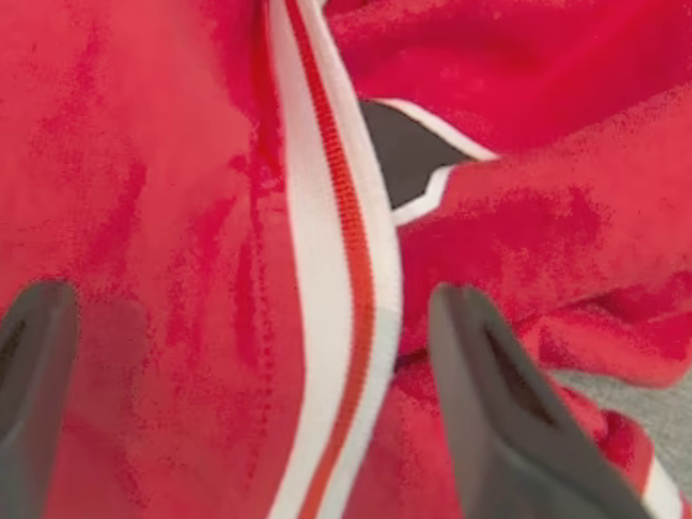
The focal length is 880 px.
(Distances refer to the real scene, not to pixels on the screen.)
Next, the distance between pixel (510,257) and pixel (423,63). My estimate is 3.9 centimetres.
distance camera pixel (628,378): The camera is 17.8 centimetres from pixel (628,378).
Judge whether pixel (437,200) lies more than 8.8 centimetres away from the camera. Yes.
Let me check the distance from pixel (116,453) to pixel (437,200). Around 6.2 centimetres.
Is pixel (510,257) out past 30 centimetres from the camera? No.
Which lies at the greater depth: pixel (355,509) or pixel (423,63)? Pixel (423,63) is further.
